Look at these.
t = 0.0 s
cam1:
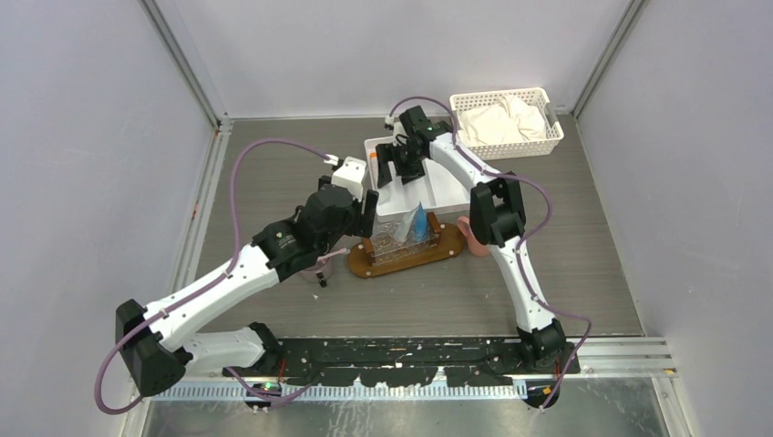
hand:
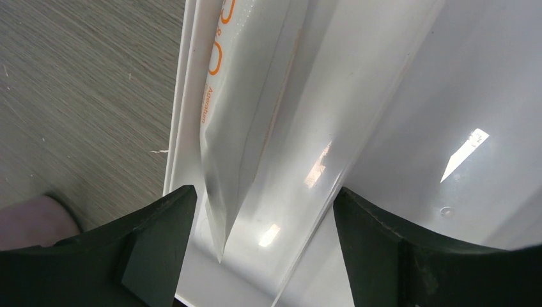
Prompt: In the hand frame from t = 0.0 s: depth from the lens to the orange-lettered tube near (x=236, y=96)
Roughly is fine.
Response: Around 5 in.

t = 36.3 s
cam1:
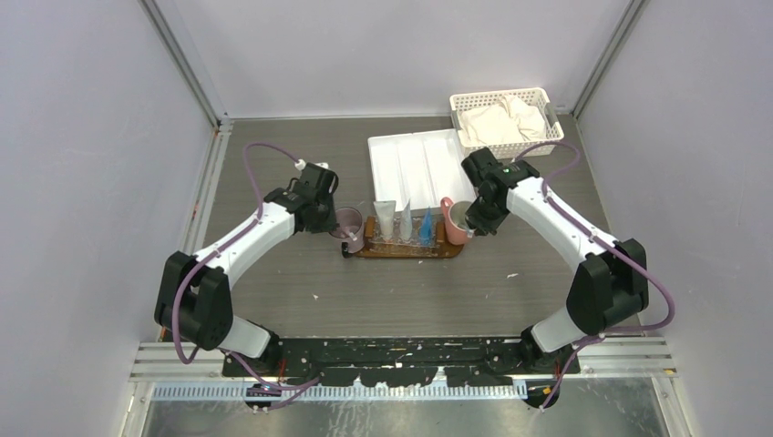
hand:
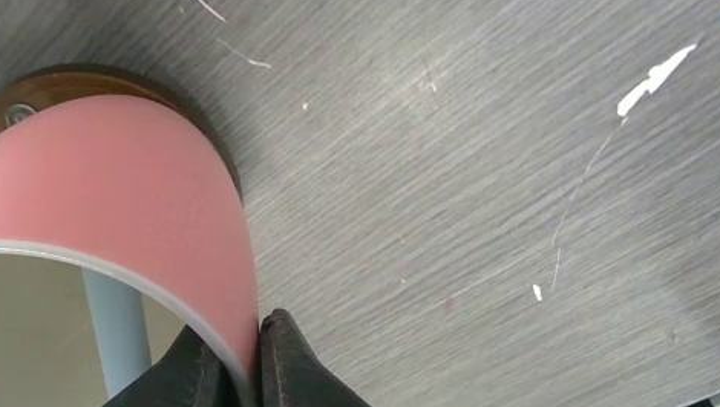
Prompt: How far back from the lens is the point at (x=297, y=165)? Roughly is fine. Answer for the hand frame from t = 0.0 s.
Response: Roughly 6 in.

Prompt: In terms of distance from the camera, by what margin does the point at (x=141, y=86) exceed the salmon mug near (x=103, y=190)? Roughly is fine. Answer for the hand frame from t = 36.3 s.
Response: by 4 in

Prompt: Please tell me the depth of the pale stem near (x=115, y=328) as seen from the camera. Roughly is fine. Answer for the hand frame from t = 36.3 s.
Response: Estimated at 6 in.

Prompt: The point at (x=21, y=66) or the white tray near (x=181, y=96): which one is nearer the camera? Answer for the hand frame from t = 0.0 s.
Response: The white tray near (x=181, y=96) is closest.

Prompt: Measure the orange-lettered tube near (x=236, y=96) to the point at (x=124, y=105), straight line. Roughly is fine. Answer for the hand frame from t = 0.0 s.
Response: ~5 in

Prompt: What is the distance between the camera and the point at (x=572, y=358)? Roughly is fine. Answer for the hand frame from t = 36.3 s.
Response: That's 12 in.

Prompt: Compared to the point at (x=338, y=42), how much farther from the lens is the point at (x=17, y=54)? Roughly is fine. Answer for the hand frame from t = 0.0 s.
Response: It's 4 in farther away.

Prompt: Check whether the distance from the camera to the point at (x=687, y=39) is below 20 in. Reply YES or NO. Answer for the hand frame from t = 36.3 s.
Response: YES

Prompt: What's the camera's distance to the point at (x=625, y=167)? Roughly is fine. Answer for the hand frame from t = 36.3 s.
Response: I'd estimate 10 in.

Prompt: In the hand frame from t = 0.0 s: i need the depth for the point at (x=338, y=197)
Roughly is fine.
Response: Roughly 5 in from the viewpoint.

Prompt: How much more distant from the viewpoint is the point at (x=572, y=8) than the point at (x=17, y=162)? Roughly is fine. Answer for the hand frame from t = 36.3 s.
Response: 5 in behind.

